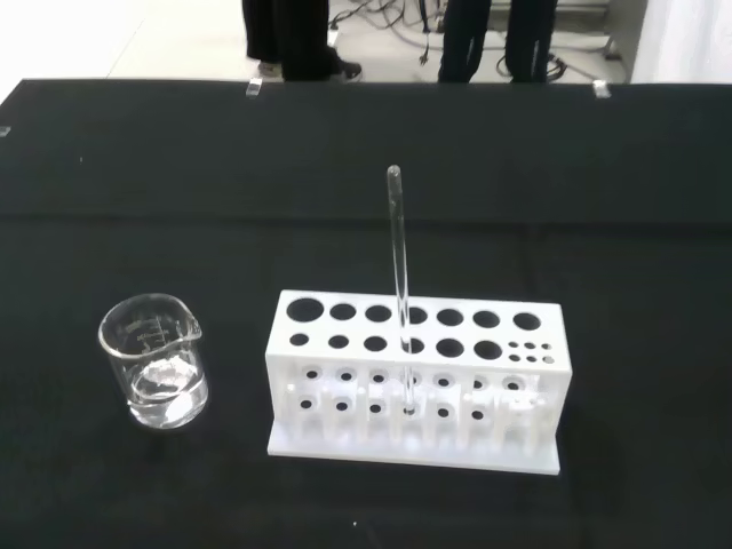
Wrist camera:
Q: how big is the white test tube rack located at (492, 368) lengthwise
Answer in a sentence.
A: Tip to tip, the white test tube rack located at (492, 368) measures about 8.9 in.
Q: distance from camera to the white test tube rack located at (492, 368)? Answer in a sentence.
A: The z-distance from the camera to the white test tube rack located at (492, 368) is 20.3 in.
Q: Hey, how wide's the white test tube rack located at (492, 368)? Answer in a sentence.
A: The width across the white test tube rack located at (492, 368) works out to 5.2 in.
